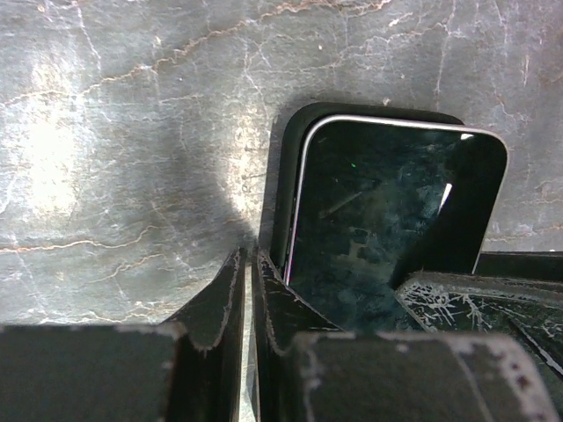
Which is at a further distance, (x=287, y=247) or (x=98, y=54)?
(x=287, y=247)

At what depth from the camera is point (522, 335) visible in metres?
0.118

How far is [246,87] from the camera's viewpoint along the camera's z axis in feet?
0.426

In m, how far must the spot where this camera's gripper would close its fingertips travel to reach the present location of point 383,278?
0.054

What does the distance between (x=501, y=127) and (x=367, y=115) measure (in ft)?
0.249

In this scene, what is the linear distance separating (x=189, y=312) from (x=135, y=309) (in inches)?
2.80

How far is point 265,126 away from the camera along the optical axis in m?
0.137

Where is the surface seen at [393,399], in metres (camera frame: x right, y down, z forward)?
(0.009, 0.015, 0.031)

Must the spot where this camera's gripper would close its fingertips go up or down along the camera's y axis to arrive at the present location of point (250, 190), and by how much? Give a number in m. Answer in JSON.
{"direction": "up", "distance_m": 0.027}

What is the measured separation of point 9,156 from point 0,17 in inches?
1.58

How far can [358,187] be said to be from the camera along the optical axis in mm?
140

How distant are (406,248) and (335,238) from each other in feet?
0.095

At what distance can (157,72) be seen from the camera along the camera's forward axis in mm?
119

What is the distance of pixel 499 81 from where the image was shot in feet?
0.533

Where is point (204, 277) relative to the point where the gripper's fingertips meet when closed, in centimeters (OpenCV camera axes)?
(-1.8, 0.7, 0.1)

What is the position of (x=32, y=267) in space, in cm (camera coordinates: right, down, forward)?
(-8.7, 2.0, 12.6)

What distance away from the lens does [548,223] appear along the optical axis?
20.1 cm

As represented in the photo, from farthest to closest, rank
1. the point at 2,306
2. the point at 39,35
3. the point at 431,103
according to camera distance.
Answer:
the point at 431,103 → the point at 2,306 → the point at 39,35

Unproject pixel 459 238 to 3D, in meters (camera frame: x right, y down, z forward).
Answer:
(0.068, 0.011, 0.151)

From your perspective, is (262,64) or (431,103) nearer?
(262,64)

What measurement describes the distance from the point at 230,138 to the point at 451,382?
4.50 inches

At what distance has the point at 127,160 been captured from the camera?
4.92 inches

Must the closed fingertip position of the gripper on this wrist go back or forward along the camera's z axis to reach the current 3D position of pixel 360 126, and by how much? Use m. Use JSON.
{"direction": "back", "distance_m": 0.018}

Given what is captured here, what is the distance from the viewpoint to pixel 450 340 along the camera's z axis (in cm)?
3.4

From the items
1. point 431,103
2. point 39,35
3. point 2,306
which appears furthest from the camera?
point 431,103

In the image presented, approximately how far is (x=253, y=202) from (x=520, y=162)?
12.7cm

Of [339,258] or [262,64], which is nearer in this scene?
[262,64]
